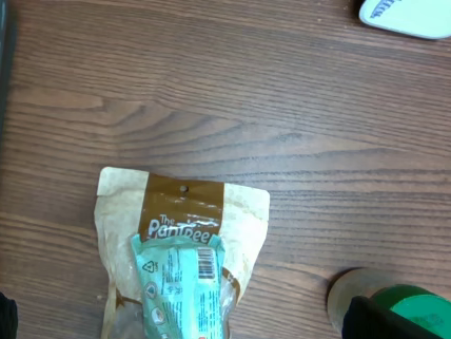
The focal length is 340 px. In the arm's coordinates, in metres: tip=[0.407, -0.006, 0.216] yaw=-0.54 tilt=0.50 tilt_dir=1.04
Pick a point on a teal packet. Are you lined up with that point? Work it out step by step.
Teal packet: pixel (178, 262)
Spot straight below the gripper: (176, 242)
Gap right in the picture: about 0.002 m
Gap up in the picture: about -0.014 m
Picture right, in the arm's axes = (cos(yaw), sin(yaw)) = (cos(-0.54), sin(-0.54)) = (0.858, -0.514)
Picture up, in the arm's axes = (-sin(yaw), cos(yaw)) = (0.514, 0.858)
Move = gap right * picture right + gap up * picture up = 0.002 * (0.858, -0.514) + (-0.014) * (0.514, 0.858) = (-0.005, -0.013) m
New position = tip + move = (0.407, -0.006) + (-0.005, -0.013) = (0.402, -0.019) m
Distance to move = sqrt((-0.005)^2 + (-0.013)^2) = 0.014 m
Lined up (within 0.02 m)? 0.014 < 0.02, so yes
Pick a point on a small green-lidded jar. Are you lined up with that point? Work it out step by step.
Small green-lidded jar: pixel (408, 300)
Spot straight below the gripper: (176, 242)
Gap right in the picture: about 0.156 m
Gap up in the picture: about -0.033 m
Picture right, in the arm's axes = (cos(yaw), sin(yaw)) = (cos(-0.54), sin(-0.54)) = (0.858, -0.514)
Picture up, in the arm's axes = (-sin(yaw), cos(yaw)) = (0.514, 0.858)
Move = gap right * picture right + gap up * picture up = 0.156 * (0.858, -0.514) + (-0.033) * (0.514, 0.858) = (0.117, -0.108) m
New position = tip + move = (0.407, -0.006) + (0.117, -0.108) = (0.524, -0.114) m
Distance to move = sqrt(0.117^2 + (-0.108)^2) = 0.159 m
Lined up (within 0.02 m)? 0.159 >= 0.02, so no
